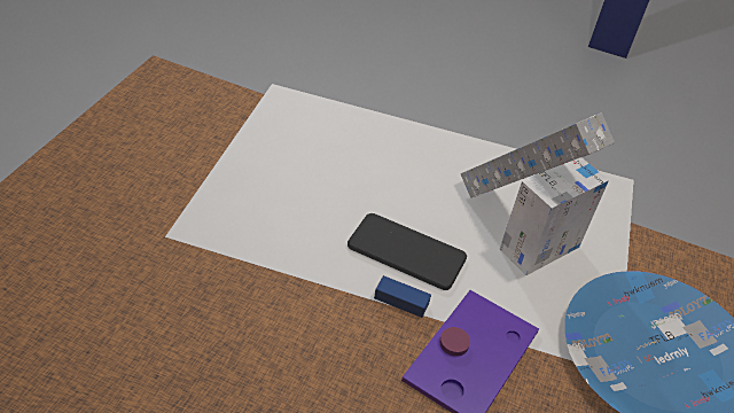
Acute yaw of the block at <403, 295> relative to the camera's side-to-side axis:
23 degrees
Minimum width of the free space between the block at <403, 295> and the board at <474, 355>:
0.026 m
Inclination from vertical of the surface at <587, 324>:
69 degrees
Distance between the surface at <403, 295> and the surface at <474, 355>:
0.108 m
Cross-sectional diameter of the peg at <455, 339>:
0.034 m
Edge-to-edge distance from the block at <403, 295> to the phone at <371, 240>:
0.027 m
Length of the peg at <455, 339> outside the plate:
0.009 m
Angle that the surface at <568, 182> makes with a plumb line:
90 degrees
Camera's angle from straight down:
45 degrees
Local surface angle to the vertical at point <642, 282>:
69 degrees
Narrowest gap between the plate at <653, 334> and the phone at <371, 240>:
0.137 m
